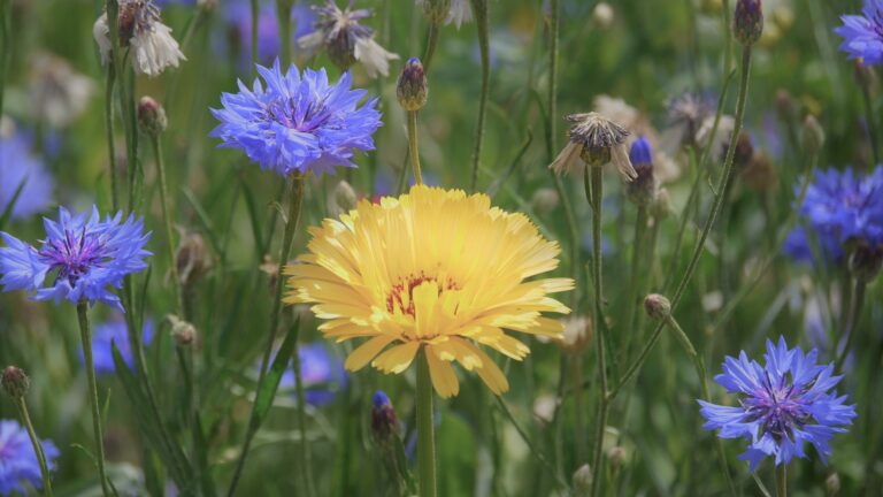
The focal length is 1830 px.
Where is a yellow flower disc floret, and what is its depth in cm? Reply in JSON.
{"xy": [430, 284], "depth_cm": 40.6}
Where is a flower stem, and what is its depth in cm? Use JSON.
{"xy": [704, 232], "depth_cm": 42.8}
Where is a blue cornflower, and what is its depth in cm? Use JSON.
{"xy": [298, 121], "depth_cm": 43.4}
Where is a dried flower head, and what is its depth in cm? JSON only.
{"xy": [594, 145], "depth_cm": 42.1}
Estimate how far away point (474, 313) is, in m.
0.41
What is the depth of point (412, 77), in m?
0.43
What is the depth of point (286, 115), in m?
0.43
